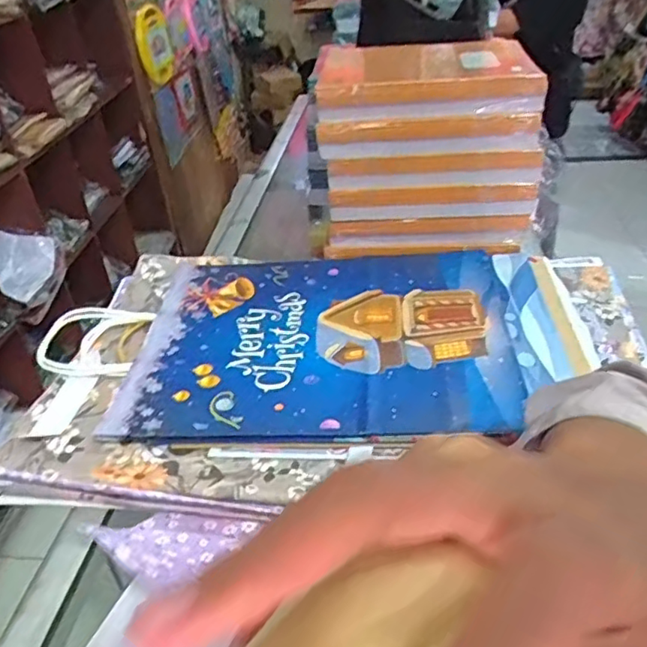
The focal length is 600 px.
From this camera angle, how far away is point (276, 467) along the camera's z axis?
0.437m

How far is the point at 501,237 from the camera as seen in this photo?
637 mm

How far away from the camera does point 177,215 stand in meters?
2.417

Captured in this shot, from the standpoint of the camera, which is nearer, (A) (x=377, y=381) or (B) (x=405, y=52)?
(A) (x=377, y=381)

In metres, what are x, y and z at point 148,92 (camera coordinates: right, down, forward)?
(-0.609, -0.805, 2.099)

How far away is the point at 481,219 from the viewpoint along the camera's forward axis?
0.636m

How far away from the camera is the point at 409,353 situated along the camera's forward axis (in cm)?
51.3

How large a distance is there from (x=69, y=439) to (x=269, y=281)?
0.821 ft

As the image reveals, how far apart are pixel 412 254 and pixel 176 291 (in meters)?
0.253

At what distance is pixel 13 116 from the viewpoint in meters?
1.518

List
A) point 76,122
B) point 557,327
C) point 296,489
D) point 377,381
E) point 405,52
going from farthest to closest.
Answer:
point 76,122
point 405,52
point 557,327
point 377,381
point 296,489

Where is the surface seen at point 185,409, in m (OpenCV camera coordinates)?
(-0.109, 0.068, 0.473)

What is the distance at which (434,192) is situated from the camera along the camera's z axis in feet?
2.034

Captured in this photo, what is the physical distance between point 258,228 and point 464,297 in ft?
4.586

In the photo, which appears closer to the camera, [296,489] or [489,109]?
[296,489]

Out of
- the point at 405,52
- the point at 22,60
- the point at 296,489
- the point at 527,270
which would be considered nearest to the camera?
the point at 296,489

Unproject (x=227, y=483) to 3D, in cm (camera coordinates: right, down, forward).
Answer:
(-6.6, 11.1, 41.6)

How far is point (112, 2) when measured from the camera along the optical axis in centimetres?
176.2

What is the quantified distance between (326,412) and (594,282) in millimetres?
324

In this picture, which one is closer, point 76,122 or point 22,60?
point 22,60

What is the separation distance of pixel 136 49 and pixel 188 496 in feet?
6.474

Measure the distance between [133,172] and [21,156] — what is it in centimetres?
68.8

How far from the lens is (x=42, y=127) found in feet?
4.895
